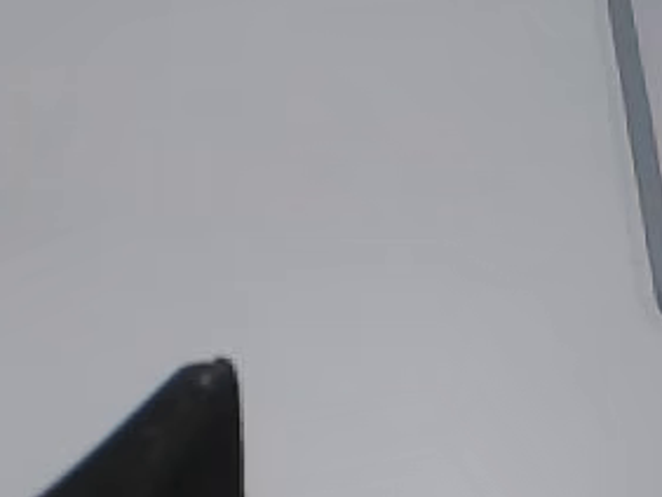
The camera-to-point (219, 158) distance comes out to 438 mm.
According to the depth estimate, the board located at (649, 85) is 421 mm from the camera.
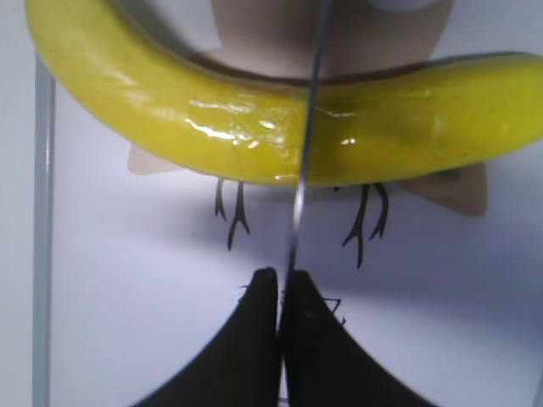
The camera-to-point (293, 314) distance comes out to 93 mm.
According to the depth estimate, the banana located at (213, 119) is 132 mm from the camera.
